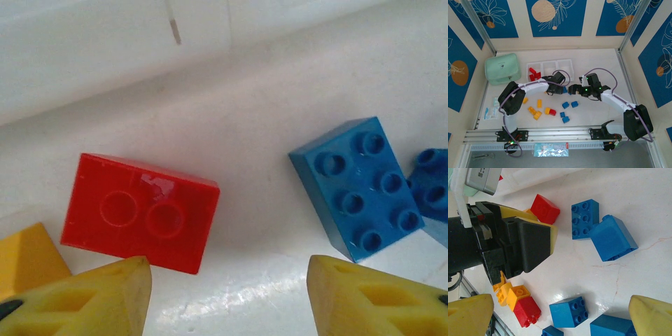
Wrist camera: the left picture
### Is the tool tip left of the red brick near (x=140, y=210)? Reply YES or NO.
NO

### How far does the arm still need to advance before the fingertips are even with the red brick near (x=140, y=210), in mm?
8mm

